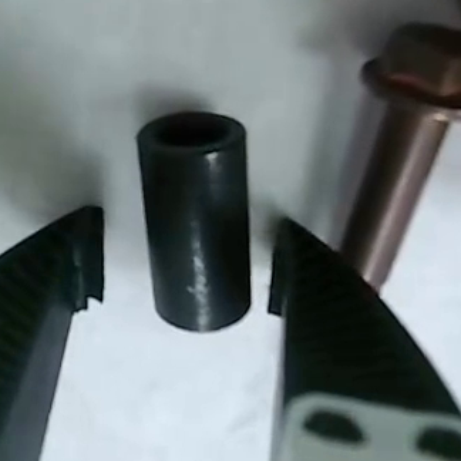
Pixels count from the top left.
Q1. the black sleeve, width
Report lengths in inches.
A1. 0.7

Q2. How much does the black sleeve measure along its longest side (inches)?
A2. 1.6

Q3. Tell me how far into the scene the copper bolt sits, measured from the camera. Report lengths in inches.
A3. 4.3

Q4. Could you tell me how far apart the copper bolt at (414, 140) and the black sleeve at (197, 221) really are (inches)?
A4. 1.5

Q5. How far away from the viewer does the black sleeve sit (inches)?
A5. 4.4

